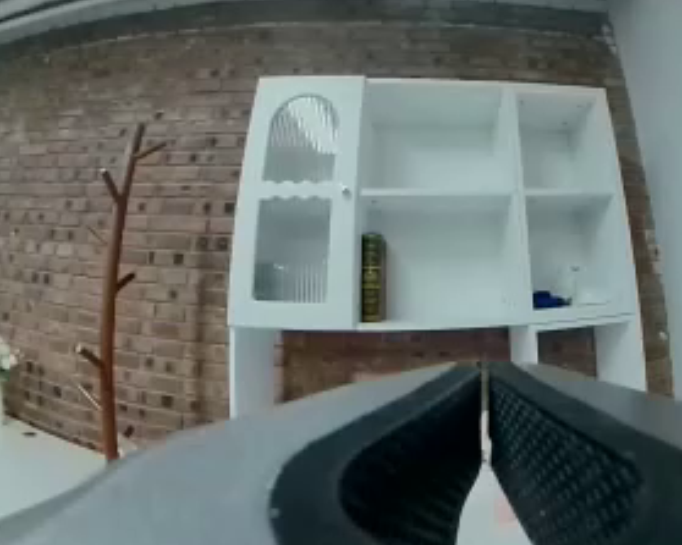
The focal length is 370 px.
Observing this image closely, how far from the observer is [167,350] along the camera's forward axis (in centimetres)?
131.8

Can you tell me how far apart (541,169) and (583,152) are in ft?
0.490

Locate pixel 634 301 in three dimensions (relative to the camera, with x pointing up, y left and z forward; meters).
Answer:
(-0.111, -0.704, 0.734)

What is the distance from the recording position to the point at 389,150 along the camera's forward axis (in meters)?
1.132

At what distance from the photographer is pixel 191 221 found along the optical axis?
1.335 metres

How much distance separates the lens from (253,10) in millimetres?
1397

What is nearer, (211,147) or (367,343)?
(367,343)

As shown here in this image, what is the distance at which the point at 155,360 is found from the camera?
1326 millimetres

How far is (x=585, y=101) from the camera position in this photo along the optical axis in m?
0.817

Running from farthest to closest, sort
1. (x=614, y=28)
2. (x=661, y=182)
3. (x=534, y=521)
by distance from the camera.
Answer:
(x=614, y=28) > (x=661, y=182) > (x=534, y=521)

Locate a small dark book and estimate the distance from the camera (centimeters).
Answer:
[375,277], 96.1 centimeters

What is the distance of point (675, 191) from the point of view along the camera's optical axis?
0.858m

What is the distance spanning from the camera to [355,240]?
2.906 feet

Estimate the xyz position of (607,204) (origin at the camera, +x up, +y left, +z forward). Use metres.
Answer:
(0.159, -0.696, 0.795)

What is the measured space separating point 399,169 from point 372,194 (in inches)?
10.98

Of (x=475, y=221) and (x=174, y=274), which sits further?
(x=174, y=274)

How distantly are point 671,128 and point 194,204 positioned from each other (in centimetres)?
169.2

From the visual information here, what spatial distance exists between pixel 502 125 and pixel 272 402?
1.038m
